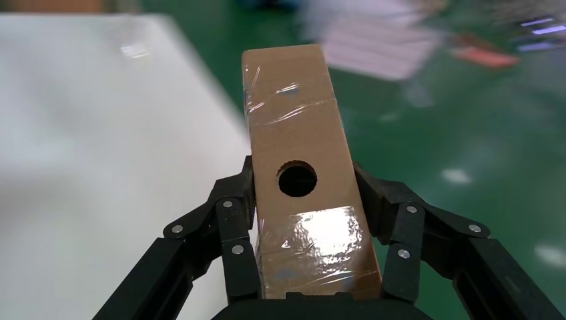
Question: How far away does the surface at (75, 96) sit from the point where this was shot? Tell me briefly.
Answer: Estimated at 704 mm.

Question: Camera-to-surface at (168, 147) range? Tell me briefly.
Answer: The camera is 684 mm from the surface at (168, 147).

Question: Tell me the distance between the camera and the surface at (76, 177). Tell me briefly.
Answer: Roughly 577 mm from the viewpoint.

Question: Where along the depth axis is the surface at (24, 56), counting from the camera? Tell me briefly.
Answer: Somewhere near 743 mm.

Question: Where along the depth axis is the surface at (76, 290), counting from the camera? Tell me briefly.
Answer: 462 mm or so.

